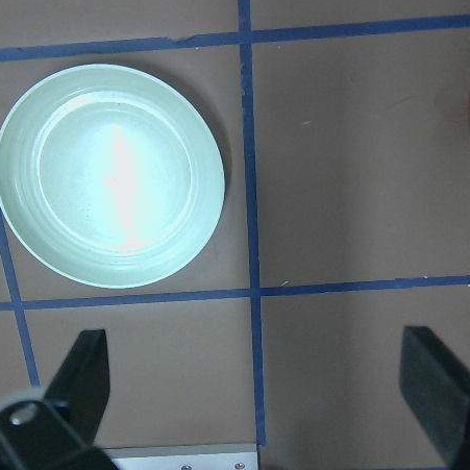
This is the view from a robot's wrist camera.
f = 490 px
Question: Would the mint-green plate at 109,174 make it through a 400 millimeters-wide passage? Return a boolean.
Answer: true

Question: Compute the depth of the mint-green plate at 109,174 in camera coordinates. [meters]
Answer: 0.434

